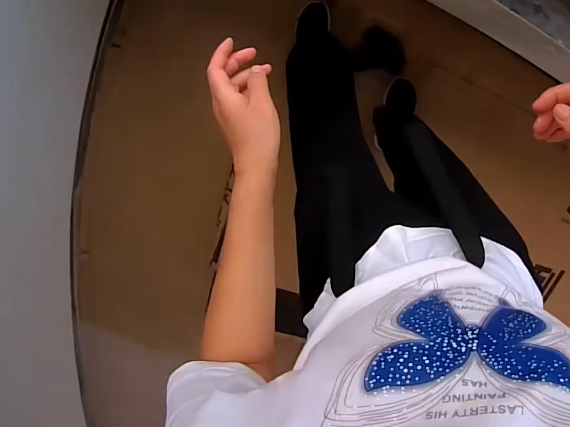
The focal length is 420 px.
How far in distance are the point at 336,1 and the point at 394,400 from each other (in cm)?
111.0

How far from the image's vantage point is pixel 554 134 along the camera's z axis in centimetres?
34.1

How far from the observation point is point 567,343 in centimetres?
24.4

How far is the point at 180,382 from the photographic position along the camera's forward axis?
334mm

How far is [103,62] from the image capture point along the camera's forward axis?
1.227 meters

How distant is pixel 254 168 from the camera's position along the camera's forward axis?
0.395 meters

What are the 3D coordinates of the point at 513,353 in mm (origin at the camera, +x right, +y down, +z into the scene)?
(149, 99, 244)

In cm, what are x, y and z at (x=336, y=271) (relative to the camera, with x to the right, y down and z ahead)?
(5.8, 6.7, 48.2)

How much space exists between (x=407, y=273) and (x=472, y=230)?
0.108m

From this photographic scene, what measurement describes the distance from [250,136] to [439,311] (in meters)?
0.229

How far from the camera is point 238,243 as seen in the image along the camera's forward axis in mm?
402

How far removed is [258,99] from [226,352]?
238mm

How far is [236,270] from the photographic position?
398mm

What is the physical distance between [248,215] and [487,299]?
23.2 centimetres

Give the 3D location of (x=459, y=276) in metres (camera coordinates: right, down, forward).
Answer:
(0.165, 0.063, 0.378)

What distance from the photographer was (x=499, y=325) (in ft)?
0.925

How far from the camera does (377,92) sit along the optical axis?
1.218 metres
